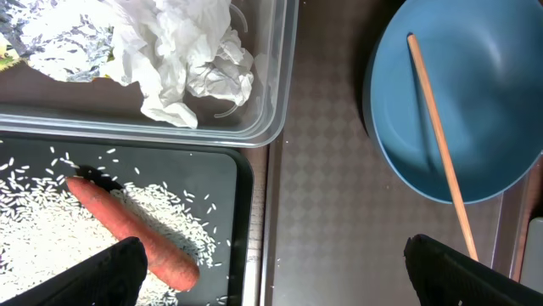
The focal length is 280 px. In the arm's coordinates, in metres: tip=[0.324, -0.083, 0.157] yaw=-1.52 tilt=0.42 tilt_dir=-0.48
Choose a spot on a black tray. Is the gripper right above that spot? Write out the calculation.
Black tray: at (206, 170)
Where the gripper would land: (232, 173)
Error right in the picture ≈ -0.023 m
Error up in the picture ≈ 0.002 m
Picture right, in the arm's axes = (cos(yaw), sin(yaw)) = (cos(-1.52), sin(-1.52)) = (0.051, -0.999)
Picture up, in the arm's axes = (-sin(yaw), cos(yaw)) = (0.999, 0.051)
Move = error right · picture right + error up · picture up = -0.023 · (0.051, -0.999) + 0.002 · (0.999, 0.051) = (0.001, 0.023) m
Target = tip + move = (0.324, -0.083) + (0.001, 0.023) = (0.325, -0.060) m
Distance to move = √(0.001² + 0.023²) = 0.023 m
Lined up (within 0.02 m)? 0.023 ≥ 0.02, so no
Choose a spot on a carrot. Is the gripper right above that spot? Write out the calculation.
Carrot: at (172, 264)
Where the gripper would land: (232, 173)
Error right in the picture ≈ -0.051 m
Error up in the picture ≈ -0.072 m
Picture right, in the arm's axes = (cos(yaw), sin(yaw)) = (cos(-1.52), sin(-1.52)) = (0.051, -0.999)
Picture up, in the arm's axes = (-sin(yaw), cos(yaw)) = (0.999, 0.051)
Move = error right · picture right + error up · picture up = -0.051 · (0.051, -0.999) + (-0.072) · (0.999, 0.051) = (-0.075, 0.047) m
Target = tip + move = (0.324, -0.083) + (-0.075, 0.047) = (0.249, -0.036) m
Distance to move = √((-0.075)² + 0.047²) = 0.089 m
Lined up (within 0.02 m)? 0.089 ≥ 0.02, so no
